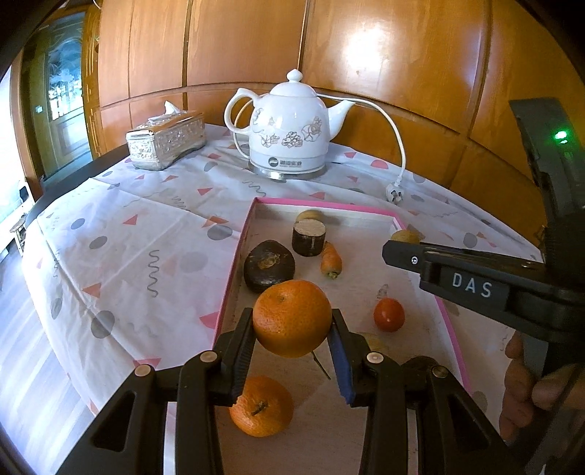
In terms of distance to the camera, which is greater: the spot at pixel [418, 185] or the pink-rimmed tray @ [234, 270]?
My answer is the spot at pixel [418, 185].

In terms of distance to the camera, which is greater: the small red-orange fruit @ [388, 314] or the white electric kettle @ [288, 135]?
My answer is the white electric kettle.

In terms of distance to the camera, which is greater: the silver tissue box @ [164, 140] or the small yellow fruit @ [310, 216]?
My answer is the silver tissue box.

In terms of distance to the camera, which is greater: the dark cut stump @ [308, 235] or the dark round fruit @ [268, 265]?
My answer is the dark cut stump.

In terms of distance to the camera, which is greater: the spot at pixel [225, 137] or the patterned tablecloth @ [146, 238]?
My answer is the spot at pixel [225, 137].

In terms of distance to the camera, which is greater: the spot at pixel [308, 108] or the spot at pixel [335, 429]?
My answer is the spot at pixel [308, 108].

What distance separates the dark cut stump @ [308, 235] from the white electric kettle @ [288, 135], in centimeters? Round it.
I get 20 centimetres.

